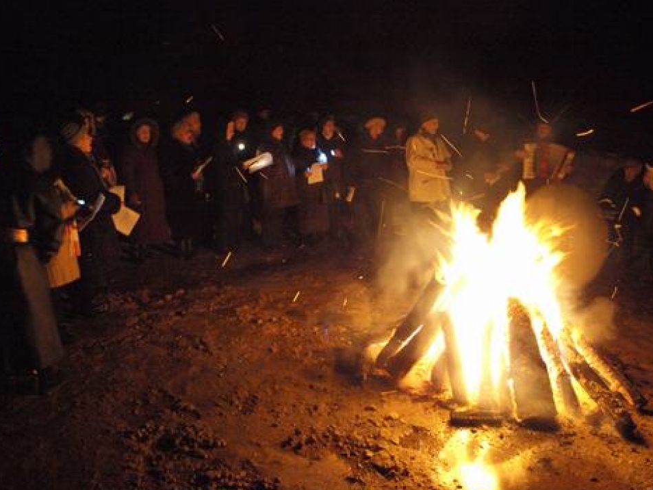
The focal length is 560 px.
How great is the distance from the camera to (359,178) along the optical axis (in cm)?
1039

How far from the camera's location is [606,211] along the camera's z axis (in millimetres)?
8793

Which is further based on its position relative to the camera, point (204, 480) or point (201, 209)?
point (201, 209)

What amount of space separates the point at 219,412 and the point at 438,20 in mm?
19598

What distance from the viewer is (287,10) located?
1896 centimetres

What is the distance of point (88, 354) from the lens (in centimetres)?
585

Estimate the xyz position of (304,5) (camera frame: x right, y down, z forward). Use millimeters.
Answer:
(-745, -8268, 19382)

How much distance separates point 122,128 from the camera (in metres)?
10.4

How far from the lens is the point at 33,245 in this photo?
5.00 m

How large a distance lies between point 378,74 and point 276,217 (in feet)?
34.0

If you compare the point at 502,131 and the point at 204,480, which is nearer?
the point at 204,480

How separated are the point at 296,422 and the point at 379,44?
17.4 meters

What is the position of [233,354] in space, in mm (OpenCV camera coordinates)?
(-986, 1152, 5881)

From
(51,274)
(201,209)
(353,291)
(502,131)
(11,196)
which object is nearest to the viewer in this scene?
(11,196)

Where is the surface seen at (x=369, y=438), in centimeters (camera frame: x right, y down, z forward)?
(34, 154, 443)

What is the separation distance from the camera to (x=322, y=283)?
26.9 ft

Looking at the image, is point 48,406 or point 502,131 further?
point 502,131

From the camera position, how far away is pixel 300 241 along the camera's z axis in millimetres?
10363

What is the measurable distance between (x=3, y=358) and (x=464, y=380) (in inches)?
165

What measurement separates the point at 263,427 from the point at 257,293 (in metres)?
3.26

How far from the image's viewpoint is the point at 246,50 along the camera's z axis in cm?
1713

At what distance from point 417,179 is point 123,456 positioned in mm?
6946

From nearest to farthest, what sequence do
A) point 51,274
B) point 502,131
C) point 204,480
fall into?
point 204,480
point 51,274
point 502,131
